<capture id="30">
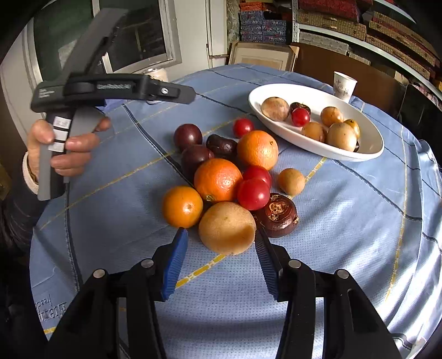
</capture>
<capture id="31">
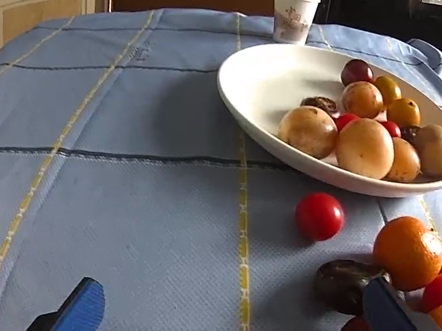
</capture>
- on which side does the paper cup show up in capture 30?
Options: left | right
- right
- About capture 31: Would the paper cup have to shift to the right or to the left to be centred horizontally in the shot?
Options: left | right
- left
